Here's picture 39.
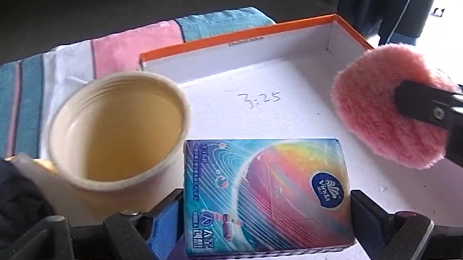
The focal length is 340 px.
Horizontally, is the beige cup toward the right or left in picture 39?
Left.
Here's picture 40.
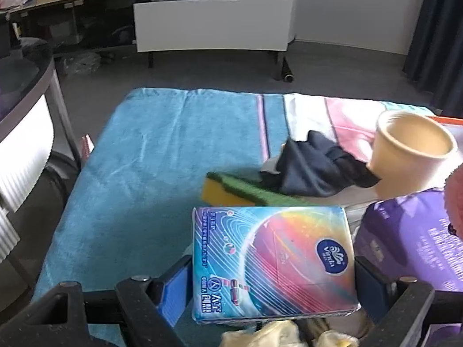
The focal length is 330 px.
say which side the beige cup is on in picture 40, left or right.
Right.
